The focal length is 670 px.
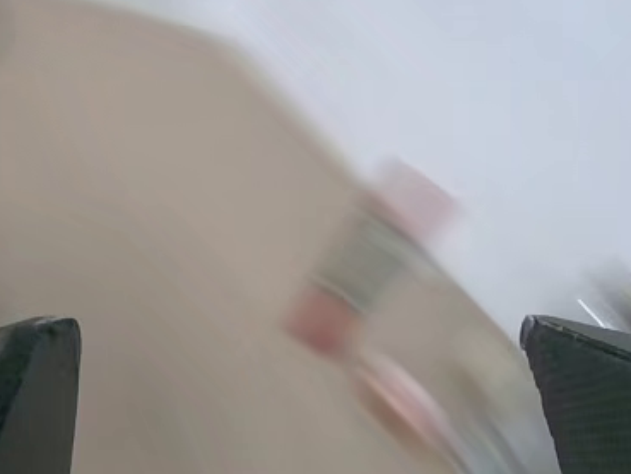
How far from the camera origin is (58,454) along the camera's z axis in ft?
0.272

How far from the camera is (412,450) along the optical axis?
1.440 ft

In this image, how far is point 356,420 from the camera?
42.8 centimetres

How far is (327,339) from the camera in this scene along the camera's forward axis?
0.472 m

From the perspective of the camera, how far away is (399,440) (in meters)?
0.438

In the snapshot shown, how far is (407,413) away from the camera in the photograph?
1.520 feet

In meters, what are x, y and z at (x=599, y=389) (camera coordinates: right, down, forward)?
(0.035, 0.019, 0.086)

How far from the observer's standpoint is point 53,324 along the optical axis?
8.5cm

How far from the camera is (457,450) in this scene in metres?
0.465

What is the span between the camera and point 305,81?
823mm
